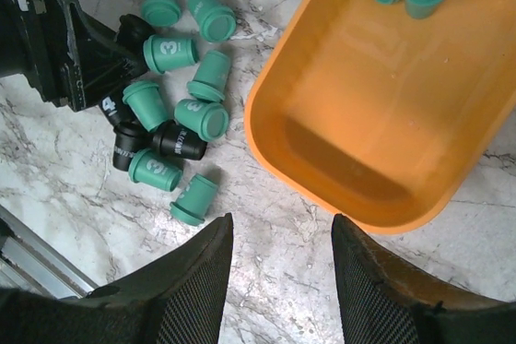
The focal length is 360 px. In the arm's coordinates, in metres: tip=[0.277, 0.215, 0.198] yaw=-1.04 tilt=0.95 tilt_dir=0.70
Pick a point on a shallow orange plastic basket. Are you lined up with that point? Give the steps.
Shallow orange plastic basket: at (376, 106)
Where the gripper would land if lowered straight down: (327, 212)
Offset right in the picture ≈ 0.044 m
Offset up in the picture ≈ 0.093 m
Picture right, in the arm's axes = (cos(yaw), sin(yaw)) = (cos(-1.04), sin(-1.04)) = (0.506, -0.862)
Picture up, in the arm's axes = (-sin(yaw), cos(yaw)) = (0.862, 0.506)
Move = offset right · picture right + offset up · picture up = 0.044 · (0.506, -0.862) + 0.093 · (0.862, 0.506) = (0.102, 0.009) m
Target = tip + move = (0.277, 0.215) + (0.102, 0.009) = (0.379, 0.224) m
Distance to move = √(0.102² + 0.009²) = 0.102 m
Lined up (within 0.02 m)? 0.102 ≥ 0.02, so no
